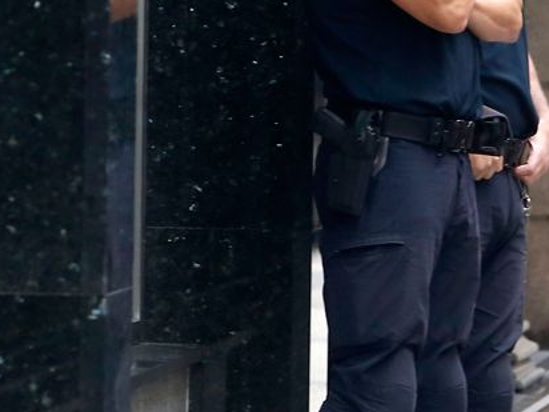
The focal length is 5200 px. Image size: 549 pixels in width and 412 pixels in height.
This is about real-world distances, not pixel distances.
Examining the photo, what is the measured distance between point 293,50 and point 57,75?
7.26 feet

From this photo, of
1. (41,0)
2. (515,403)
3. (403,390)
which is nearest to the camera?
(41,0)

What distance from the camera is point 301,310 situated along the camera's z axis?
440 inches

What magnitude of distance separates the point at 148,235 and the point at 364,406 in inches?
36.1

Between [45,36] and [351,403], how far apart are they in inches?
74.1

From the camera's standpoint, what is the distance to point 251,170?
1108 centimetres

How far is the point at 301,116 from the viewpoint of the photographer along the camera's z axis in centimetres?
1105

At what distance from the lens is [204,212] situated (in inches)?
438

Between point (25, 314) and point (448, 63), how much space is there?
6.20 ft

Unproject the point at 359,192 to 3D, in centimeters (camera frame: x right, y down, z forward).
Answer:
(17, -3, 1041)

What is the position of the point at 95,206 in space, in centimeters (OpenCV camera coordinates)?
(-31, 0, 892)

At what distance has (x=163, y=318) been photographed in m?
11.2

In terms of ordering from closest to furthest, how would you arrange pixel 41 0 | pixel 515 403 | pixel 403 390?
pixel 41 0 → pixel 403 390 → pixel 515 403

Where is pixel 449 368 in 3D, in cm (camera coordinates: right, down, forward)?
(37, 35, 1110)

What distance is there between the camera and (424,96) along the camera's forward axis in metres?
10.5

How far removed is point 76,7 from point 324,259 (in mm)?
1954

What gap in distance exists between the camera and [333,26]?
10.6m

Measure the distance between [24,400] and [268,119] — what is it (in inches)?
87.4

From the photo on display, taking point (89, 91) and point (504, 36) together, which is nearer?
point (89, 91)

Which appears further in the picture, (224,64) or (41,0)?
(224,64)

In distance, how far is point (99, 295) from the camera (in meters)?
8.95

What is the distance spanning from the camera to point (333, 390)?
10616 mm
